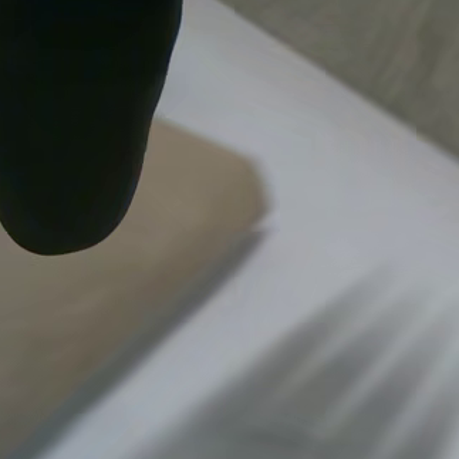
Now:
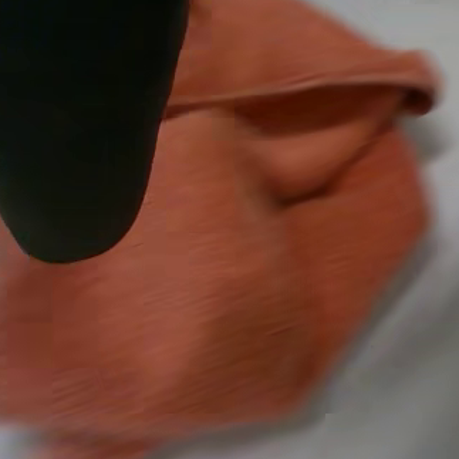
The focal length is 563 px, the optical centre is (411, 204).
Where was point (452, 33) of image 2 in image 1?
[260, 118]
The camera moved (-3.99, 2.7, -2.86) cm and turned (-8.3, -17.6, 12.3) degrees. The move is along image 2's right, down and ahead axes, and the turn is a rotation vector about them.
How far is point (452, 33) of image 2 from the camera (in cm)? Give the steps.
Match in image 1: (260, 118)
Lens distortion: small
Without the rotation = (260, 118) rotated by (8.3, 17.6, -12.3) degrees = (410, 53)
Shift in x = 410 − 452 = -42 px
Pixels from centre = 410 − 411 = -1 px
Depth = (focal length × move right − pixels from centre × move ahead) / shift = (563 × (-3.99) − (-1) × (-2.86)) / (-42) = (-2246.37 − 2.86) / (-42) = -2249.23 / (-42) = 53.6 cm
